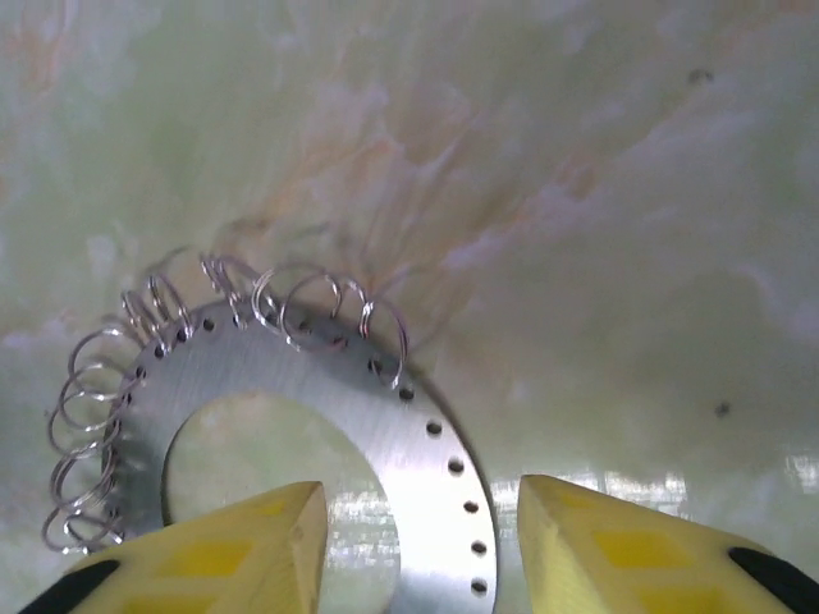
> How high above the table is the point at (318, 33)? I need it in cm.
0.0 cm
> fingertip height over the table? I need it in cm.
4.1 cm
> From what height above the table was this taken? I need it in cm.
12.3 cm
